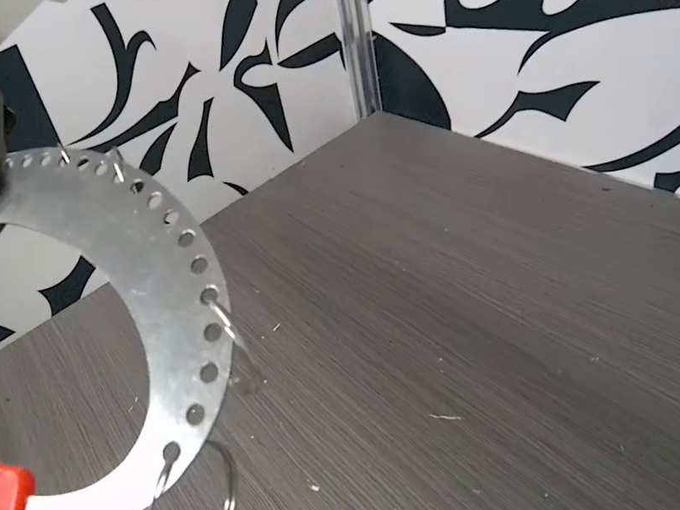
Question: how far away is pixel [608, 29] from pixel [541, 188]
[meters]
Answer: 0.160 meters.

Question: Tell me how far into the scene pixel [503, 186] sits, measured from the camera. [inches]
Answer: 28.2 inches.

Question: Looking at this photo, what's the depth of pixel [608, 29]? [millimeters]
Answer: 649 millimeters.

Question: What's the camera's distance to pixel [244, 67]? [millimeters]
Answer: 812 millimeters.

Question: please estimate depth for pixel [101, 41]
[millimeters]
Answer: 664 millimeters.

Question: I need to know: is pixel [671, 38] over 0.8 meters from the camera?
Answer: No.

